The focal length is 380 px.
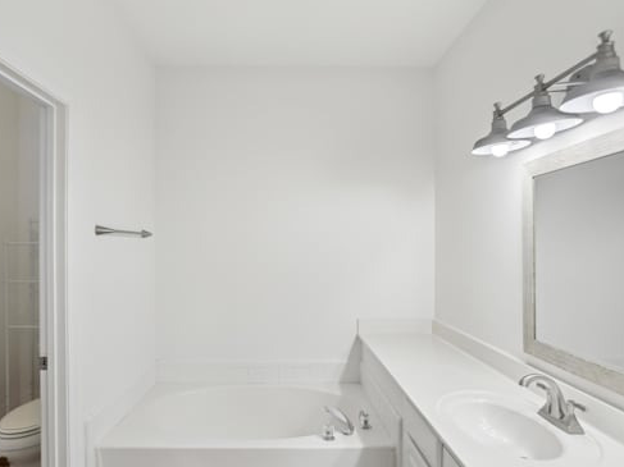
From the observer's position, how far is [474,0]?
77.7 inches

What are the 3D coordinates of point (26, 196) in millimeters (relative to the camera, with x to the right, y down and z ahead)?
(-2009, -260, 2546)

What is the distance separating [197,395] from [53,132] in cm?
171

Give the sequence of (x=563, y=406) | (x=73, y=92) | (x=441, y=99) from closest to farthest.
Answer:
1. (x=563, y=406)
2. (x=73, y=92)
3. (x=441, y=99)

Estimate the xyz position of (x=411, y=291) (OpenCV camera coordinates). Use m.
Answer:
(0.67, 0.39, 2.59)

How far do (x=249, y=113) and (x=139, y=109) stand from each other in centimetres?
69

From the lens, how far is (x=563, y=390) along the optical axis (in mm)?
1364

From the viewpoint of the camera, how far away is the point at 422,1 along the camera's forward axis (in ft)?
6.46

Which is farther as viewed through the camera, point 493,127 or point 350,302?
point 350,302

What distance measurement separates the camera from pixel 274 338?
8.23 feet

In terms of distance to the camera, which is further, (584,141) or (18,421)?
(18,421)

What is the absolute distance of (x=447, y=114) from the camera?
2.43 m

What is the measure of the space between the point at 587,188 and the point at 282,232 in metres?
1.65

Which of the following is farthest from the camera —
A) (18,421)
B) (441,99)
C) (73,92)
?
(441,99)

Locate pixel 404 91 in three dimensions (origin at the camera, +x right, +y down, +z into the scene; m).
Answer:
(0.61, -0.95, 2.64)

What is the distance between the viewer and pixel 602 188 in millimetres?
1263

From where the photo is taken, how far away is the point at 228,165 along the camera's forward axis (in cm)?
253

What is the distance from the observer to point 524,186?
5.39ft

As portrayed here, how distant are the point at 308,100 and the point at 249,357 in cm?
177

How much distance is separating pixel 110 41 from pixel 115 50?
61 millimetres

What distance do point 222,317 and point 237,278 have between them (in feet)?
0.94

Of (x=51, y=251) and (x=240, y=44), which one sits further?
(x=240, y=44)

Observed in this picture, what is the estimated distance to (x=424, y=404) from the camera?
1.38 metres
